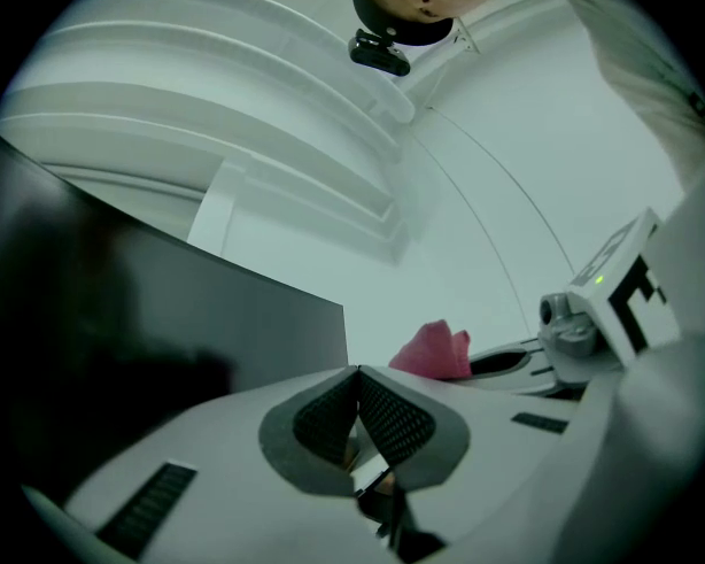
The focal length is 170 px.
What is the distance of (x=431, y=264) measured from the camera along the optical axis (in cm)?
89.8

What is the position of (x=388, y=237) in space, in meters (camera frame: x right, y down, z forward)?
(0.230, -0.286, 1.072)

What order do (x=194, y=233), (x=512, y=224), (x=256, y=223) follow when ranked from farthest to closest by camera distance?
(x=512, y=224) > (x=256, y=223) > (x=194, y=233)

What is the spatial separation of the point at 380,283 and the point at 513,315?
630 mm

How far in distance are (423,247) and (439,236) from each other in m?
0.111

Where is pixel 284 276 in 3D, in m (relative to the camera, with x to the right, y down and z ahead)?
(-0.208, -0.017, 0.509)

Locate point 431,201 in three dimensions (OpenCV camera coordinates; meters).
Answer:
(0.481, -0.493, 0.950)

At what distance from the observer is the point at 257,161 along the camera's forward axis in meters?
0.581

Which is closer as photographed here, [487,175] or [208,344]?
[208,344]

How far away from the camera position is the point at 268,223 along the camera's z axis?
1.739 ft

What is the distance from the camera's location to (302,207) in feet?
2.182

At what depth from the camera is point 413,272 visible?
0.948 m

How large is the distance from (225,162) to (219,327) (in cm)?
65.3

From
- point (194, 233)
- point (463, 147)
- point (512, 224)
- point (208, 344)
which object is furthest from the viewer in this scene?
point (463, 147)

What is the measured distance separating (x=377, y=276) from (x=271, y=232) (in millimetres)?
512

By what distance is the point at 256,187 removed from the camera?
21.29 inches

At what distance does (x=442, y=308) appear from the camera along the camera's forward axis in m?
0.820

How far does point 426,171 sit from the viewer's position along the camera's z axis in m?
0.995

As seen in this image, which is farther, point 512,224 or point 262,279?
point 512,224

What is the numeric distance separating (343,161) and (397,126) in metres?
0.980

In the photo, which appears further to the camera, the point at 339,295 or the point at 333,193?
the point at 333,193

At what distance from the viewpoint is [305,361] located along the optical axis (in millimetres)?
233

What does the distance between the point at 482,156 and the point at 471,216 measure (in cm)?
41.9
